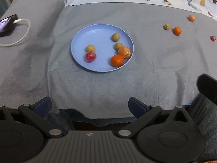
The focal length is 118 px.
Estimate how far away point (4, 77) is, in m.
0.198
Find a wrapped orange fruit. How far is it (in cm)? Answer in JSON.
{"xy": [124, 51], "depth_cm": 33.1}
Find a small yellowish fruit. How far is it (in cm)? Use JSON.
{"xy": [167, 26], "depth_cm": 39.8}
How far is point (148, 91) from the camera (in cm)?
29.6
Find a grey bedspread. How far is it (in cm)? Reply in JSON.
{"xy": [149, 66], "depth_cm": 33.0}
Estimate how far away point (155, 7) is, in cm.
49.2
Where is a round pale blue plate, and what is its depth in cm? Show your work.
Position in the image: (78, 45)
Edge pixels: (71, 43), (133, 52)
Size in the image = sqrt((133 - 71)^2 + (52 - 43)^2) = 63 px
Actual size: about 19.8 cm
Depth = focal length * actual size / size in the image = 118 * 19.8 / 63 = 37.1 cm
